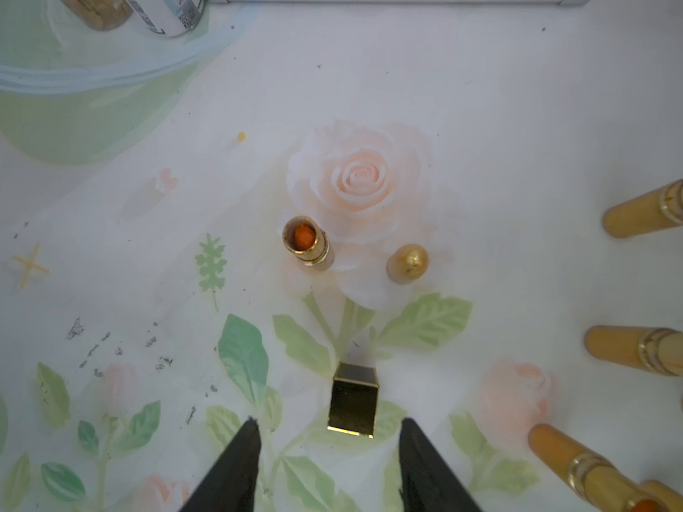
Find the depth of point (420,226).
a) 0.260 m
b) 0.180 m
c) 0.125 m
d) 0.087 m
b) 0.180 m
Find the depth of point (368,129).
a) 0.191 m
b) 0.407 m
a) 0.191 m
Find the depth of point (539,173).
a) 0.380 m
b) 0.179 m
b) 0.179 m
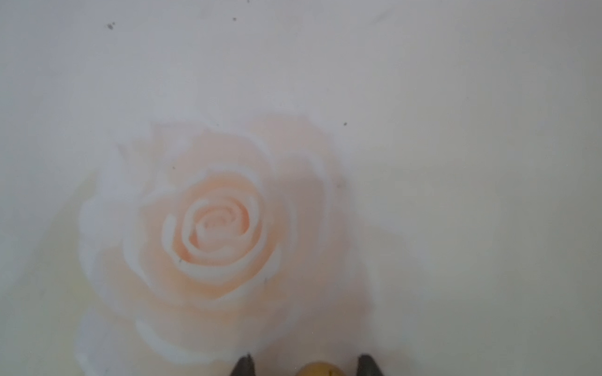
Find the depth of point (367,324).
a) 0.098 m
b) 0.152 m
a) 0.098 m
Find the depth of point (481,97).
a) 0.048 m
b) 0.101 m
b) 0.101 m
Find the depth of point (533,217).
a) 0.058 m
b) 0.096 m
b) 0.096 m
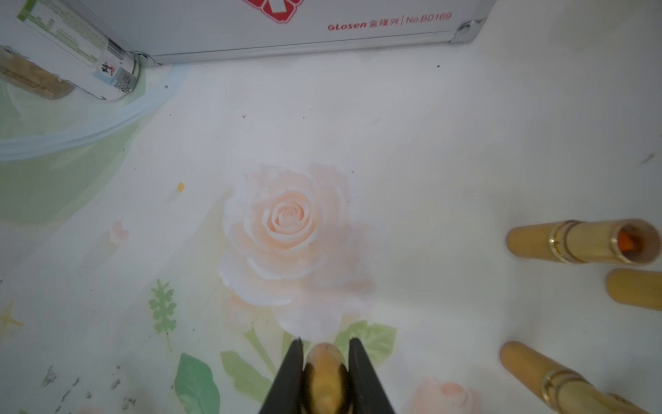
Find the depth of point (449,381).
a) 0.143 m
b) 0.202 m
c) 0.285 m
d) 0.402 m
a) 0.143 m
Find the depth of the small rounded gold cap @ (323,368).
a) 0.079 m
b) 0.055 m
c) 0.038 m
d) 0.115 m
a) 0.079 m
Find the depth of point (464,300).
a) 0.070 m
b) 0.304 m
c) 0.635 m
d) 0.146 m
d) 0.146 m
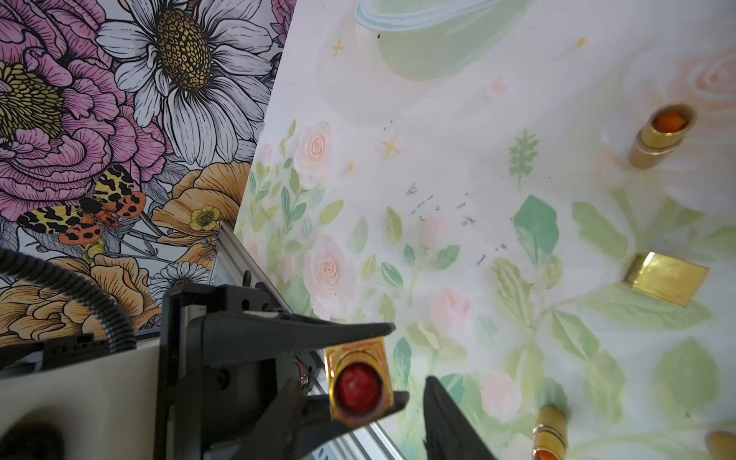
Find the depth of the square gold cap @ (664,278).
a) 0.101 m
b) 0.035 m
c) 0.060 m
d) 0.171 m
d) 0.171 m
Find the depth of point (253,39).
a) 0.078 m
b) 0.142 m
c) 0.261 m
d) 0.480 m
d) 0.480 m
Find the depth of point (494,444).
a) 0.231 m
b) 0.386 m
a) 0.231 m
